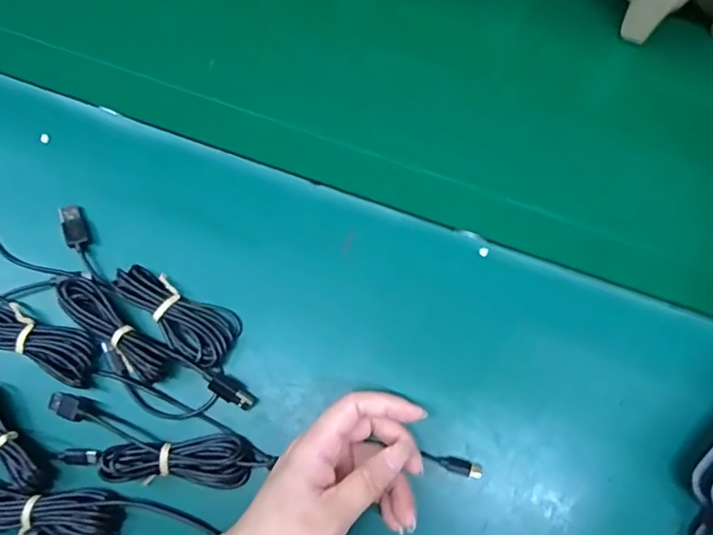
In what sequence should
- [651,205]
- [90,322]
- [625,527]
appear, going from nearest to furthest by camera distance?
1. [625,527]
2. [90,322]
3. [651,205]

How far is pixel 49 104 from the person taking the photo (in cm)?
42.8

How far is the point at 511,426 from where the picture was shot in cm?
35.5

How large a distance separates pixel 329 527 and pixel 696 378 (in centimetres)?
24.6

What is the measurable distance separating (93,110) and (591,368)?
398 millimetres

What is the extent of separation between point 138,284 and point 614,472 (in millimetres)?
339

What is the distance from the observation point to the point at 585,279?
0.375 meters

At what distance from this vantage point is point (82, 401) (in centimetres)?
37.8

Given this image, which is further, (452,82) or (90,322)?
(452,82)

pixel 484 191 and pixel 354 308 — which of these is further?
pixel 484 191

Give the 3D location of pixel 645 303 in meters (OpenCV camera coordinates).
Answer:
(0.194, 0.025, 0.360)

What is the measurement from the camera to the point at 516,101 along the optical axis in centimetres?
46.1

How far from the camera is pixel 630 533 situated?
0.330 metres

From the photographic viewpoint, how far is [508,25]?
450mm

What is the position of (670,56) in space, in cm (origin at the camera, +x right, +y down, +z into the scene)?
(24.0, -15.9, 42.6)

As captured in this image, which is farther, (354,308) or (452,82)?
(452,82)

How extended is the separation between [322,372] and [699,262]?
30.2 centimetres

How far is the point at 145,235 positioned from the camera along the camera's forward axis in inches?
16.14

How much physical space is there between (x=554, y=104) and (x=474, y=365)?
0.229 meters

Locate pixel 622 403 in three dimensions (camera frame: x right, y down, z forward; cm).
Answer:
(17.5, 8.9, 34.7)

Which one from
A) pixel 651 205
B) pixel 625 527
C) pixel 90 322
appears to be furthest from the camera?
pixel 651 205

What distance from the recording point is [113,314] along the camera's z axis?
1.237 ft

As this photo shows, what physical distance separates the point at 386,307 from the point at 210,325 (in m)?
0.120
